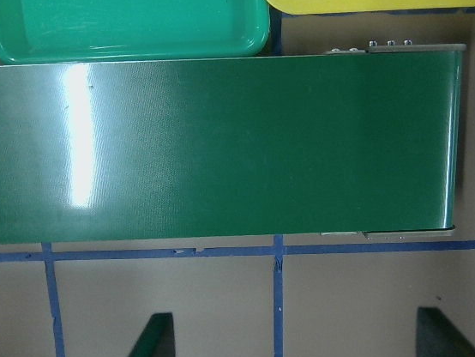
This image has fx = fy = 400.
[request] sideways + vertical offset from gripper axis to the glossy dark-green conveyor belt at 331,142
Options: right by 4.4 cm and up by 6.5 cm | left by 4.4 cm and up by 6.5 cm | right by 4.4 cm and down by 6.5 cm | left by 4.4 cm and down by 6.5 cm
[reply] right by 4.4 cm and up by 6.5 cm
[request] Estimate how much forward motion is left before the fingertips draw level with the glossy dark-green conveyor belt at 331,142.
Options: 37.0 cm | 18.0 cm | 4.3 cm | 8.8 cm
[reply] 18.0 cm
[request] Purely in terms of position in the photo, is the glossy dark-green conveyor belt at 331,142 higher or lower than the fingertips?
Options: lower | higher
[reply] higher
